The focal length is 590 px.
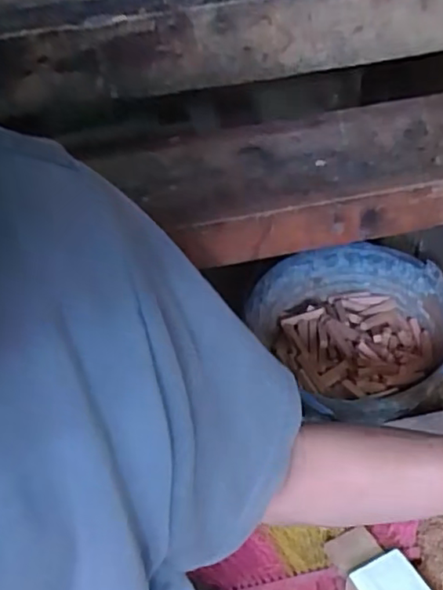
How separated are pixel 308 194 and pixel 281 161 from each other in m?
0.034

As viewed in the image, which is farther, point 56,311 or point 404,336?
point 404,336

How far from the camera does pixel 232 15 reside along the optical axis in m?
0.291

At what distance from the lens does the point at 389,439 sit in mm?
403

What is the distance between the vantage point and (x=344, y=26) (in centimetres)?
29.8

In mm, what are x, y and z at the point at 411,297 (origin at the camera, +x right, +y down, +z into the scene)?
(234, 7, 720)

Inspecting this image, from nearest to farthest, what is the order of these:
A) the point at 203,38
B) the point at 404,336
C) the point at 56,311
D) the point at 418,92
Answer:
the point at 56,311 → the point at 203,38 → the point at 418,92 → the point at 404,336

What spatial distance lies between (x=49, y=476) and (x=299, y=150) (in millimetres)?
238

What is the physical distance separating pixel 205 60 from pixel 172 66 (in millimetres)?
15

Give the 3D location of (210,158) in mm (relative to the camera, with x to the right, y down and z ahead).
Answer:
(-3, -69, 351)

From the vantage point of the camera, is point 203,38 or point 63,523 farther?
point 203,38

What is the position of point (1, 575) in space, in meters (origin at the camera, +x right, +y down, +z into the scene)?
(-0.071, 0.091, 0.184)

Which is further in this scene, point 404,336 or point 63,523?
point 404,336

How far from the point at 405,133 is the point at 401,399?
30.3cm

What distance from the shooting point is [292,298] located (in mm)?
748

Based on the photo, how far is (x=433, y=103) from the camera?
37.4cm

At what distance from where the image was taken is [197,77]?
0.310 metres

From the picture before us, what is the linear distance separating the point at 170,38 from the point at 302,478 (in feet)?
0.852

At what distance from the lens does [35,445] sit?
0.180 metres

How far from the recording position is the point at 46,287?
17.7cm

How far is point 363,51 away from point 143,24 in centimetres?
10.1

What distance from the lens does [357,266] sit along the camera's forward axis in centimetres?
74.6

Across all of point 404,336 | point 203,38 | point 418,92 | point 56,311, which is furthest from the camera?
point 404,336
